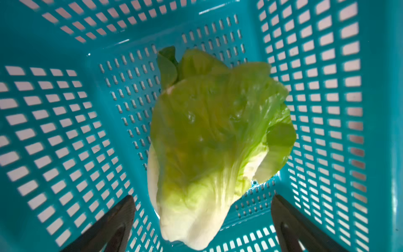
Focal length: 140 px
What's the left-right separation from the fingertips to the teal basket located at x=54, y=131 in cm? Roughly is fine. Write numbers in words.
Twelve centimetres left

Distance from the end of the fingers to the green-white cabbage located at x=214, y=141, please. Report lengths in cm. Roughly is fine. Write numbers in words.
Four centimetres

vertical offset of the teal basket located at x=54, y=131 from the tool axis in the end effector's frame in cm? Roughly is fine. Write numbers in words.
Three centimetres up

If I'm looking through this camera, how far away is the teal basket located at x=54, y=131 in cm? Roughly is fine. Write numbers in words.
Twelve centimetres

